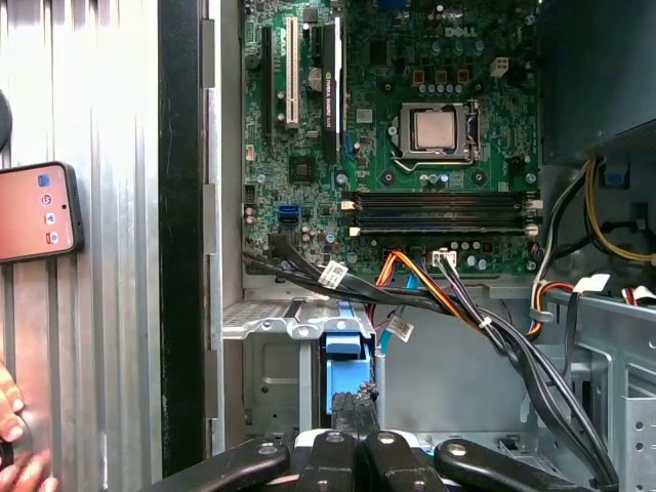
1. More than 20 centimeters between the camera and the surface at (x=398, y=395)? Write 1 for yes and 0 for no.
1
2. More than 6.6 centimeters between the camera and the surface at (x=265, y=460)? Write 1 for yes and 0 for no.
1
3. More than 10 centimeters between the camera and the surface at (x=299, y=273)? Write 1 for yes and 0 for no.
1
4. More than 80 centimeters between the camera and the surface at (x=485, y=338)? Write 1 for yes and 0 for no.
0
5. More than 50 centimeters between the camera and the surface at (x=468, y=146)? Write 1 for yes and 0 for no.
0
